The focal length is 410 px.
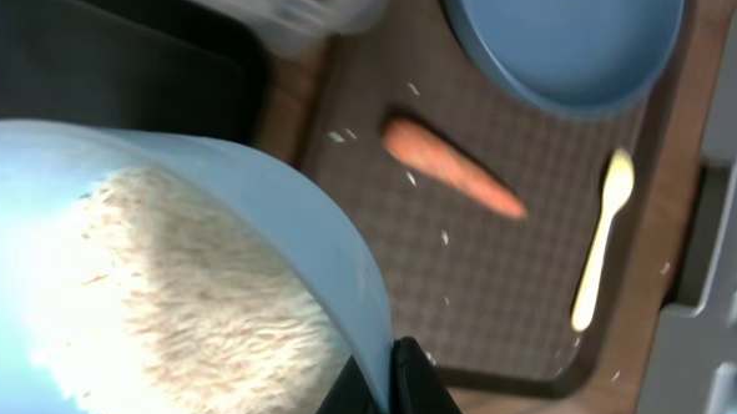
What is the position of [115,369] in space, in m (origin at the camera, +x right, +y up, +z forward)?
(-0.072, -0.046, 0.116)

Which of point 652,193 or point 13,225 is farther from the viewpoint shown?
point 652,193

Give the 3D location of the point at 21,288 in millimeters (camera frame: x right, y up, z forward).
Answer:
(-92, -22, 109)

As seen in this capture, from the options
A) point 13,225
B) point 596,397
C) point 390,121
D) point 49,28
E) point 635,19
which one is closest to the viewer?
point 13,225

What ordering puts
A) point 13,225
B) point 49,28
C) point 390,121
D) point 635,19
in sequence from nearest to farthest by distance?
point 13,225, point 49,28, point 390,121, point 635,19

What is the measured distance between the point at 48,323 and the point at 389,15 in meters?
0.250

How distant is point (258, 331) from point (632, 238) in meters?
0.376

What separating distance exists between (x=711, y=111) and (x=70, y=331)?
0.524 meters

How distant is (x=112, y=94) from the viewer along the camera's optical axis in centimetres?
22.5

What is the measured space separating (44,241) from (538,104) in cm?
27.1

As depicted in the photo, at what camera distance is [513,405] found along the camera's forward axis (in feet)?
1.102

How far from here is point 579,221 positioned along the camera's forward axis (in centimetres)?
34.4

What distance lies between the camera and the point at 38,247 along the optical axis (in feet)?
0.358

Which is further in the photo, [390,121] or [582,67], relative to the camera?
[582,67]

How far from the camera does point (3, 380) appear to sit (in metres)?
0.105

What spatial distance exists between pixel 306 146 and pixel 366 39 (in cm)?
8.2

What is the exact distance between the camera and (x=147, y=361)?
116 millimetres

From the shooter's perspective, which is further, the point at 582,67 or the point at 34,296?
the point at 582,67

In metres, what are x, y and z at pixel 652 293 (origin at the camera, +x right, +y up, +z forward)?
(0.280, -0.085, 0.384)

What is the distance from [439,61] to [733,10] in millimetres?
347

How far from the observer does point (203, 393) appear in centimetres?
11.5

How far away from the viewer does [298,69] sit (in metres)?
0.258

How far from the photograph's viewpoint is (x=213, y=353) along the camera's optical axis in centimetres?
11.3
